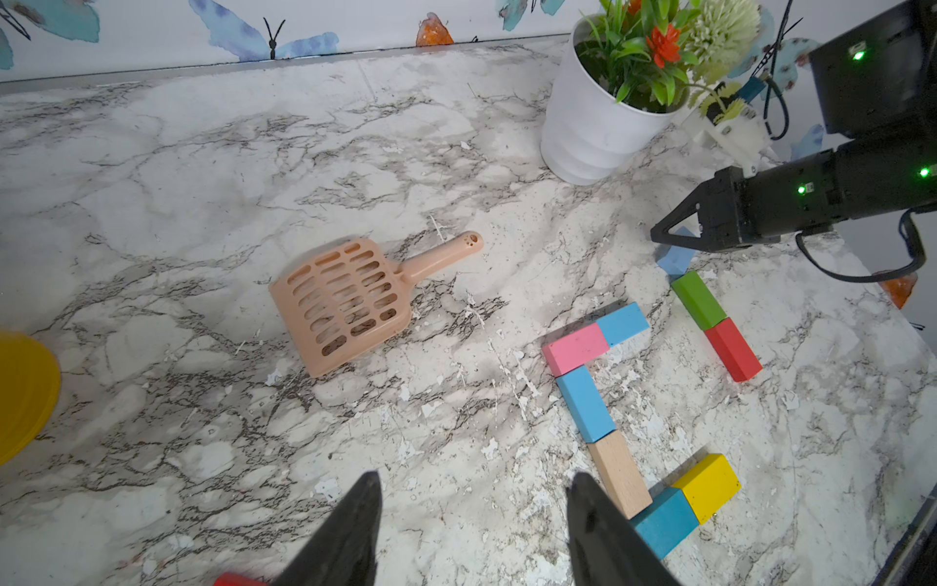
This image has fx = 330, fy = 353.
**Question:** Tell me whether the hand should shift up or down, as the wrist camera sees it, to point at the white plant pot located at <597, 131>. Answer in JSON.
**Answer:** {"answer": "up"}

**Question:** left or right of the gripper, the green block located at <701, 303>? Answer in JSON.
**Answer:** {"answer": "right"}

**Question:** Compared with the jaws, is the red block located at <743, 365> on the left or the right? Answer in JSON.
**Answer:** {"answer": "right"}

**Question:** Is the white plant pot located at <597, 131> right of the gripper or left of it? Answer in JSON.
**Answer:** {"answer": "right"}

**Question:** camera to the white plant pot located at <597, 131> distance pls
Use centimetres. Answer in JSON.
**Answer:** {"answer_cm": 32.2}

